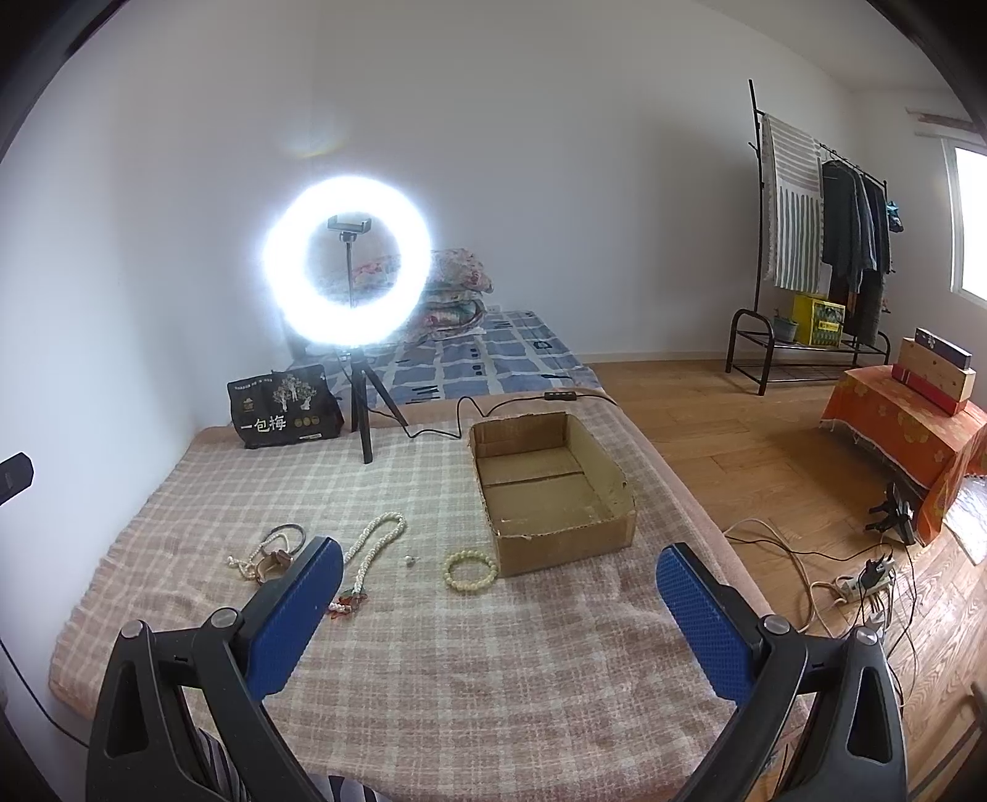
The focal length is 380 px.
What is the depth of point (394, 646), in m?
0.328
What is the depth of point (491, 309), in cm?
183.0
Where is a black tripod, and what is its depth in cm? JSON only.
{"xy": [361, 371], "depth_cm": 64.6}
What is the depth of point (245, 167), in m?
0.808
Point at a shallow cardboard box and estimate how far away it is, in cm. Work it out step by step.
Location: (556, 500)
Edge pixels: (484, 501), (620, 469)
Apparent size = √((620 - 484)² + (501 - 469)²) = 140 px
Physical size ≈ 19.0 cm
Distance = focal length · physical size / apparent size = 380 · 19.0 / 140 = 51.6 cm
